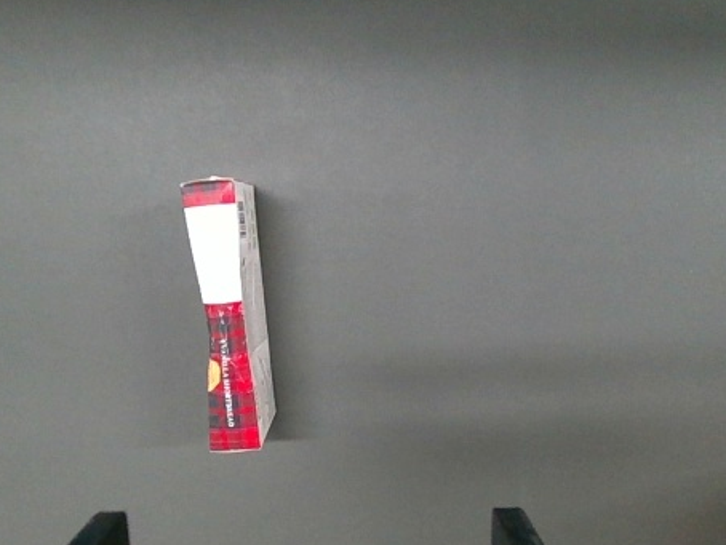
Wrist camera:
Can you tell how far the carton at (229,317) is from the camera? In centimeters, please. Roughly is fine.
about 48 centimetres
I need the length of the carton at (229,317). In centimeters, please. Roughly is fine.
about 21 centimetres
